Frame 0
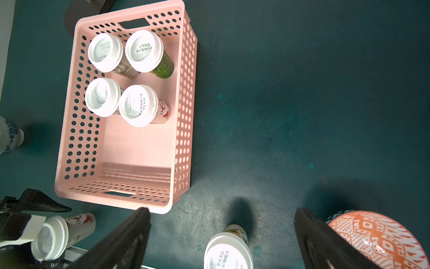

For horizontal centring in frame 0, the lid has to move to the right.
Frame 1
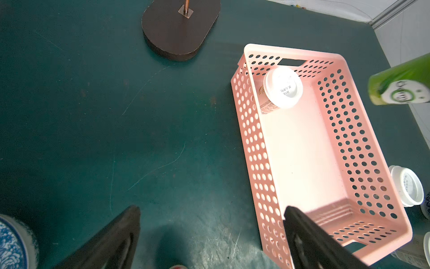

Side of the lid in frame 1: right.
